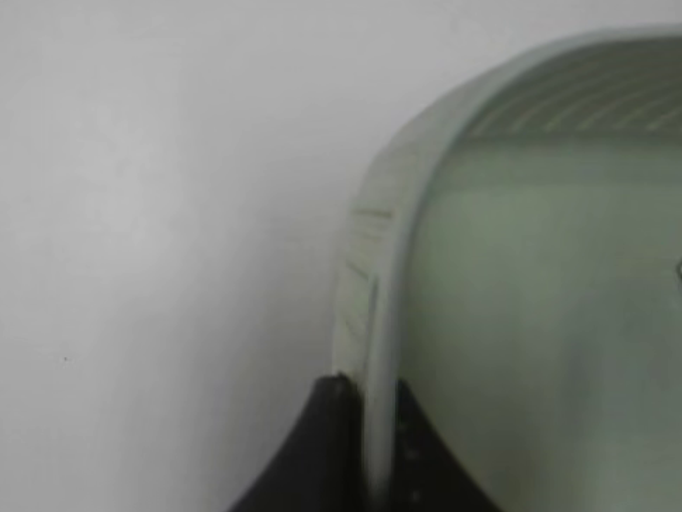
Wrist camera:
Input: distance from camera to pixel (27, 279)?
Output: About 9.2 in.
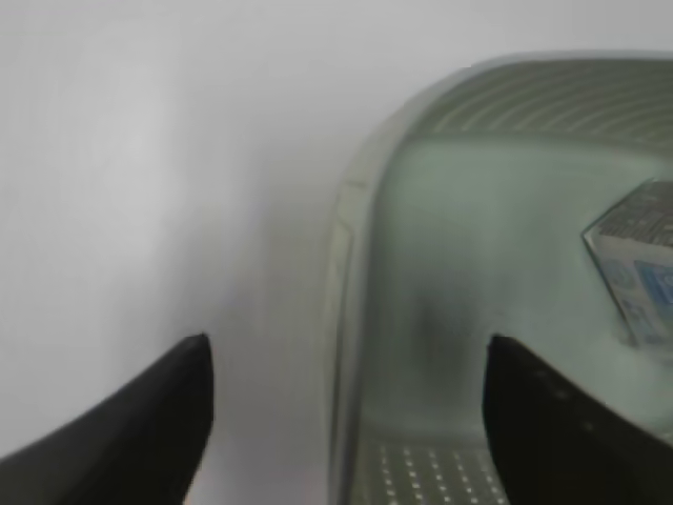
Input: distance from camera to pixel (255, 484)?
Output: About 7.6 in.
